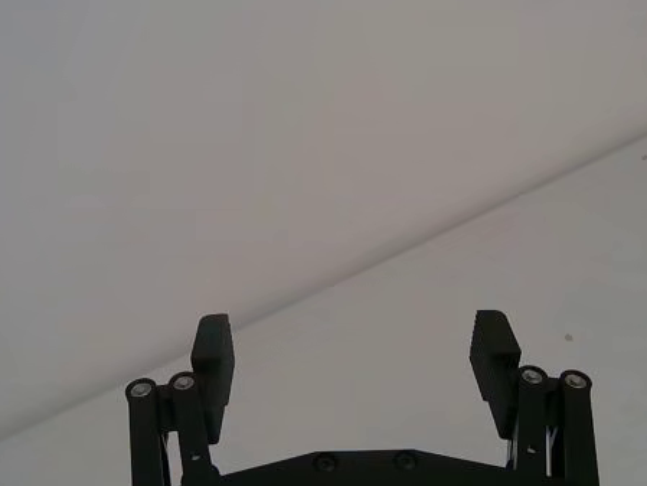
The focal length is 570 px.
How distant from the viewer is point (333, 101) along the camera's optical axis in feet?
1.450

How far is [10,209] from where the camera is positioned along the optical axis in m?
0.363

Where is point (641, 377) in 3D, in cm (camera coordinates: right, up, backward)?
(19.7, -8.3, -34.1)

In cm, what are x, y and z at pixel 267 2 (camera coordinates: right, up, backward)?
(-3.7, 16.1, -38.6)

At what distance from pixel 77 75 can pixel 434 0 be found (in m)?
0.269

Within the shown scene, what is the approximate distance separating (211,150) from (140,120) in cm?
5.3

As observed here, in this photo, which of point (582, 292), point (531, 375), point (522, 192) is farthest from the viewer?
point (522, 192)

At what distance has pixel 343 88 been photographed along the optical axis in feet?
1.446

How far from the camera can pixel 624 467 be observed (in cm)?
29.0

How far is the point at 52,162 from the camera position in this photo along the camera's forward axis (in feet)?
1.191

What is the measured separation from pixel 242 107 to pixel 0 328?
228 millimetres

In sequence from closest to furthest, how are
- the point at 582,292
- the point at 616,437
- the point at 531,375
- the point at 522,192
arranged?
the point at 531,375 < the point at 616,437 < the point at 582,292 < the point at 522,192

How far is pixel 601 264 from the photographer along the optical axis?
453 mm

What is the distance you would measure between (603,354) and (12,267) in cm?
39.6

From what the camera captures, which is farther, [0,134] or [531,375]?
[0,134]

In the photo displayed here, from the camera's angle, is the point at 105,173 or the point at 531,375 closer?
the point at 531,375

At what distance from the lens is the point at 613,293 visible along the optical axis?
41.7 cm

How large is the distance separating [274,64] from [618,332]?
0.993 ft

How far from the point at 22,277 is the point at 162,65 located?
170 mm

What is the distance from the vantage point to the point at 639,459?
292mm

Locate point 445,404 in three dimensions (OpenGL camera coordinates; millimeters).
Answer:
(81, -107, -371)

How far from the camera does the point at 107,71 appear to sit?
1.170 ft

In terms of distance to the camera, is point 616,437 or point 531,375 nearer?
point 531,375
